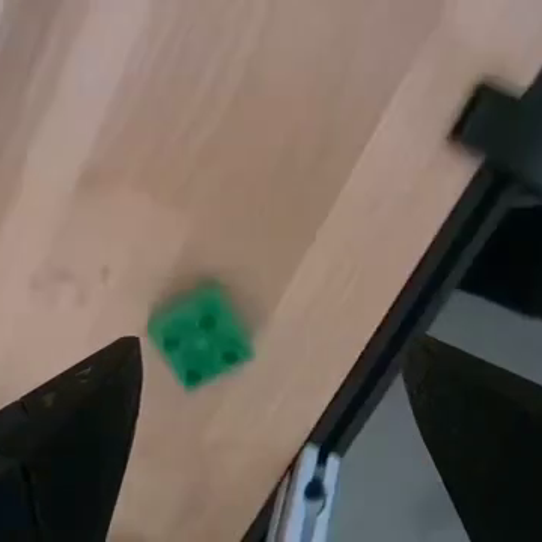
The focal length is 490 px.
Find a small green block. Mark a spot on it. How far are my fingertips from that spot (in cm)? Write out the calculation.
Where the fingertips would meet: pixel (269, 361), depth ≈ 11.0 cm
Small green block: pixel (200, 334), depth ≈ 19.3 cm
Forward = object depth - fingertip depth = 19.3 - 11.0 = 8.3 cm
Right of the fingertips ≈ -1.9 cm
Down from the fingertips ≈ 0.4 cm
Straight-line distance = sqrt(forward^2 + right^2 + down^2) = sqrt(8.3^2 + (-1.9)^2 + 0.4^2) = 8.5 cm
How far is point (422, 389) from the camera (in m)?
0.10
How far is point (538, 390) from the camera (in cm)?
7.5
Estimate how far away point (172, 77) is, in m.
0.18
